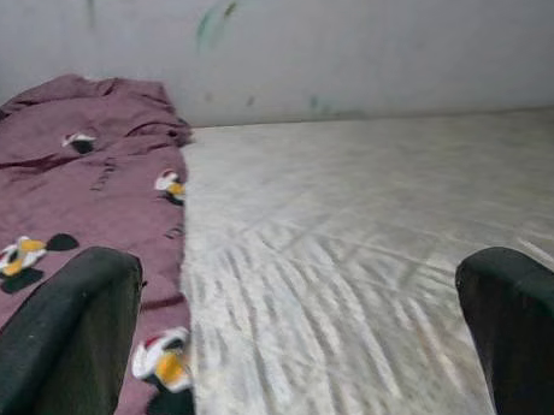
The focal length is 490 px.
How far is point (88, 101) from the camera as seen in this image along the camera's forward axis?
117.2 centimetres

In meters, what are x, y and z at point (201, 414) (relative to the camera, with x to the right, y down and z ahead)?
(-0.074, 0.205, 0.473)

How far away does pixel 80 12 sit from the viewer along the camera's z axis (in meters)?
1.200

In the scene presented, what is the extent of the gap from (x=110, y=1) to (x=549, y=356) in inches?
52.01

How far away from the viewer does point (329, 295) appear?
25.63 inches

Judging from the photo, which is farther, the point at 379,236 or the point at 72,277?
the point at 379,236

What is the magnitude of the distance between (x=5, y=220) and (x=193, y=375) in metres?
0.476

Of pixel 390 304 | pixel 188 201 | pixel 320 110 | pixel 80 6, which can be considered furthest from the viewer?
pixel 320 110

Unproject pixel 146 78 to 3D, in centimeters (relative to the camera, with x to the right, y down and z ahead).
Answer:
(-33.8, -33.3, 128.7)

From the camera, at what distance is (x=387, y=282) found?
0.680m

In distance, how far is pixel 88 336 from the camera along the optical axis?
73 mm

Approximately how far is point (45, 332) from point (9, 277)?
2.258 feet

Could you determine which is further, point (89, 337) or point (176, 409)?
point (176, 409)

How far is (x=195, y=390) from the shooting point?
0.500 metres

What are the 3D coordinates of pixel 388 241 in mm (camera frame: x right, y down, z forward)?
(177, 55, 781)

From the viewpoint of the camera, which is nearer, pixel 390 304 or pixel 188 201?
pixel 390 304

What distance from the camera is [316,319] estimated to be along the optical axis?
1.989 ft

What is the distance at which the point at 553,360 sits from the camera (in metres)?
0.072

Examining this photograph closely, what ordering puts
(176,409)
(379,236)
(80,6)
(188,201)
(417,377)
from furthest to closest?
(80,6) → (188,201) → (379,236) → (417,377) → (176,409)

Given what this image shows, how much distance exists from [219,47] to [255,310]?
2.880 ft

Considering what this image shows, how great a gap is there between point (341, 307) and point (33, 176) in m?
0.663

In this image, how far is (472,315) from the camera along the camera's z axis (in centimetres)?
9.9

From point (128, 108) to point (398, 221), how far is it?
27.41 inches
